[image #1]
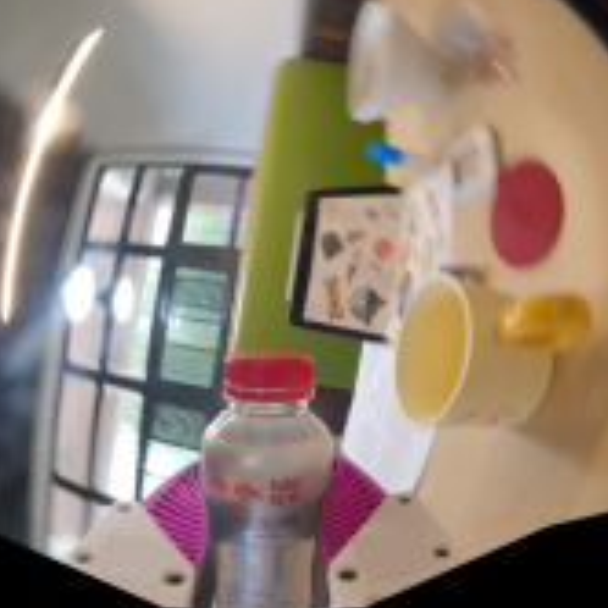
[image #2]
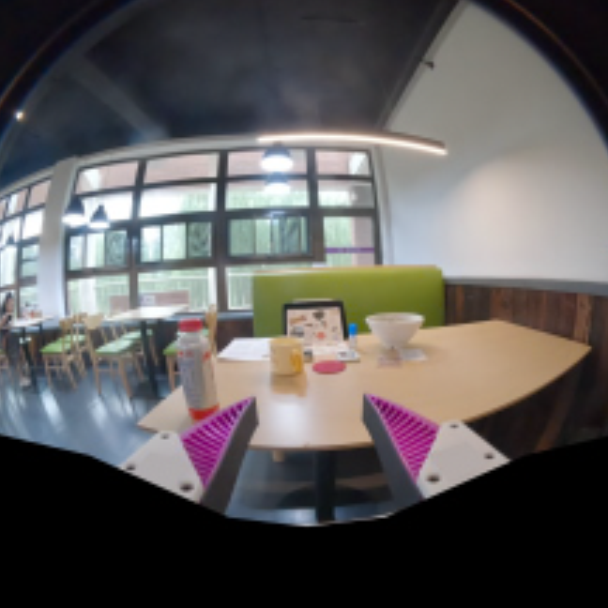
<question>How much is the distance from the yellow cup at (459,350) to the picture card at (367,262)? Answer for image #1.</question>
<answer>0.31 metres</answer>
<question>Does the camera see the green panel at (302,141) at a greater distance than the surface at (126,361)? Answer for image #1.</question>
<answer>no</answer>
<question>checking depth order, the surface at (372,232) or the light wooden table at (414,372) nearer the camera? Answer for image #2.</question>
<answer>the light wooden table at (414,372)</answer>
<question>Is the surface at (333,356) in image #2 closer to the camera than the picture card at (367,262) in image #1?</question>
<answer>no</answer>
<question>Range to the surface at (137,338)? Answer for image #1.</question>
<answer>2.76 metres</answer>
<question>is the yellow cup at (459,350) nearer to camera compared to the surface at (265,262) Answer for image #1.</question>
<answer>yes</answer>
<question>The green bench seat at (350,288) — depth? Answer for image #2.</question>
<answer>1.51 metres</answer>
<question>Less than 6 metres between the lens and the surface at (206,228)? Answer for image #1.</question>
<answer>yes</answer>
